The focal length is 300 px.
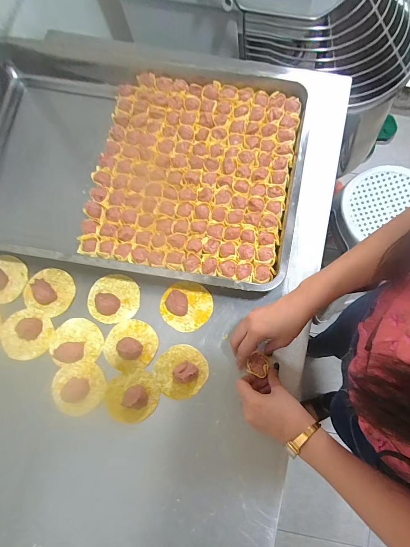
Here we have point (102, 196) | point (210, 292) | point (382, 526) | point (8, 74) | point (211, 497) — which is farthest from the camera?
point (8, 74)

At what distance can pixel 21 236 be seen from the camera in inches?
24.00

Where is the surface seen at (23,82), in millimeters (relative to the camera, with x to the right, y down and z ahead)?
(-321, -329, 748)

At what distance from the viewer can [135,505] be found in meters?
0.40

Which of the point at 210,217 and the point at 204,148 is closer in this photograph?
the point at 210,217

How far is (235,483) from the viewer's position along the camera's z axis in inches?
15.23

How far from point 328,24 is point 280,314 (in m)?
0.70

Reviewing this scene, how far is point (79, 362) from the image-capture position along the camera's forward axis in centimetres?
50.1

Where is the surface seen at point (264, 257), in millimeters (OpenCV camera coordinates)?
(99, -15, 490)

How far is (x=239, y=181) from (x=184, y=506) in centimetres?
51.9

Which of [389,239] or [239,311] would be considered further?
[239,311]

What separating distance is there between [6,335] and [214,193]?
410 millimetres

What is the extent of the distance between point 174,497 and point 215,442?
0.322ft

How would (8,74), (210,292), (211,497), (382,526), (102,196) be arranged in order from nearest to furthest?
(382,526), (211,497), (210,292), (102,196), (8,74)

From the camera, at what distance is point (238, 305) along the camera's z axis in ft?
1.65

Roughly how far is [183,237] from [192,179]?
0.10 m

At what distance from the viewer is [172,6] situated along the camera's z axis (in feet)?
2.86

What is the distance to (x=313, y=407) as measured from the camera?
104.4cm

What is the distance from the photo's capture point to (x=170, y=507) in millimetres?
390

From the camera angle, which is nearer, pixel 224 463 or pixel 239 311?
pixel 224 463

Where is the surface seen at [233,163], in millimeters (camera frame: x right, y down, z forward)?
(58, -168, 569)

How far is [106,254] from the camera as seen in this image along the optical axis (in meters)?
0.54

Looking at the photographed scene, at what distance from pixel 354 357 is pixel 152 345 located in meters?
0.31
